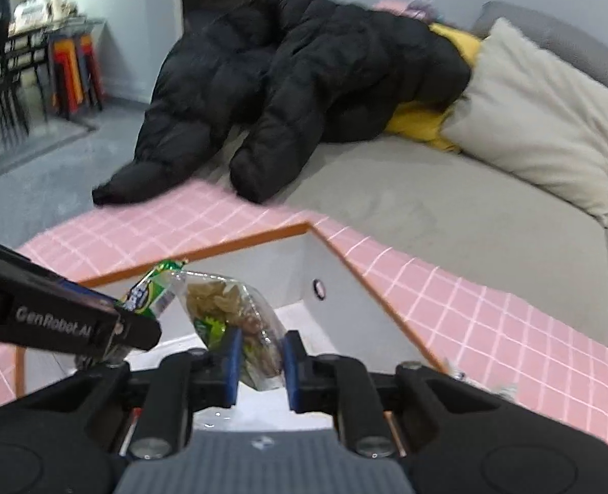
### what's the real distance the pale cushion located at x=540, y=118 to the grey sofa located at x=448, y=210
About 0.376 m apart.

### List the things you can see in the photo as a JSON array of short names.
["black gripper with blue fingertips", "second black device marked GenRobot.AI", "clear plastic packet", "green shiny wrapper", "open white box with orange-brown edges", "pink checked cloth", "black puffer jacket", "grey sofa", "pale cushion", "yellow fabric item", "red and orange stools", "table"]

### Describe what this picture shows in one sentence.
A black gripper with blue-tipped fingers holds a clear plastic packet over an open white box with orange-brown edges on a pink checked cloth, with a black puffer jacket and cushions on a grey sofa behind it.

### Is the black puffer jacket located at x=300, y=77 set back farther from the camera than point x=419, y=126? True or false?
false

### Depth comparison between point x=178, y=377 and the pale cushion located at x=540, y=118: which is farther?
That would be the pale cushion located at x=540, y=118.

### What's the depth to the grey sofa located at x=448, y=210?
Around 0.639 m.

